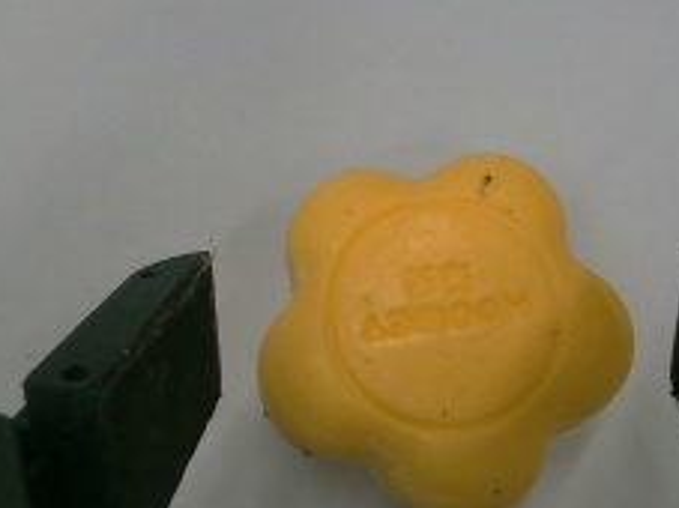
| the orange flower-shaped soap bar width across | 2 inches |
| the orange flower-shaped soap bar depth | 4 inches |
